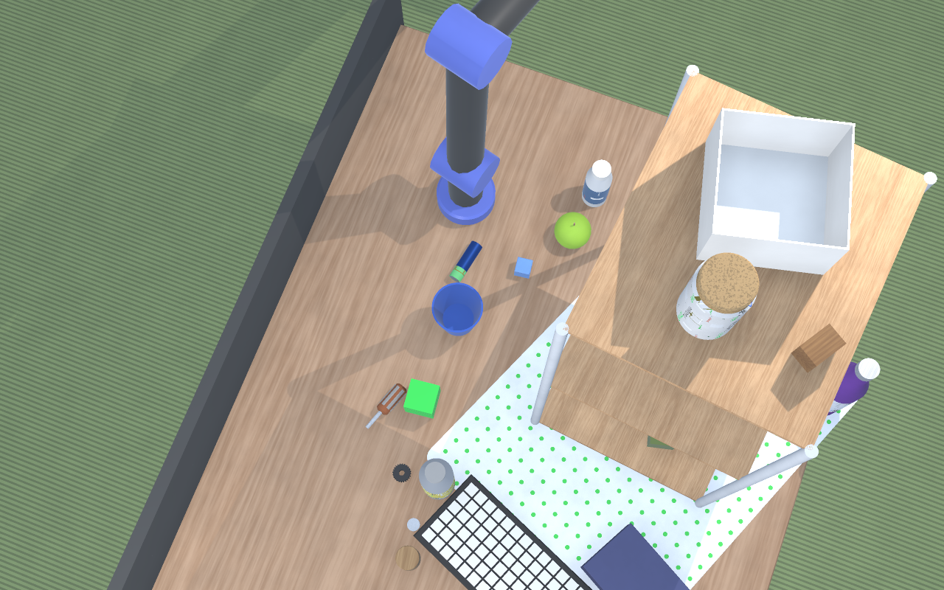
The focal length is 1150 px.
Input: How far does the cylinder located at (408, 558) sit from the battery located at (465, 261)?
Output: ~0.48 meters
Input: How far does the camera sit from the spot at pixel (692, 383)?
Output: ~1.21 meters
Input: Please report the distance between the lens and the coin located at (413, 524).
Output: ~1.78 meters
Input: How far does the coin located at (413, 524) sit from the spot at pixel (625, 574)?
Output: ~0.33 meters
Input: is the camera less than 0.59 meters away from the bin located at (777, 190)
Output: no
Input: Find the depth of the cylinder located at (408, 558).
Output: ~1.73 meters
Input: does the camera sit more than 3 meters from the battery located at (465, 261)
Output: no
Input: Work out how far the spot at pixel (625, 574) is from the camera's viewpoint.
Output: ~1.72 meters
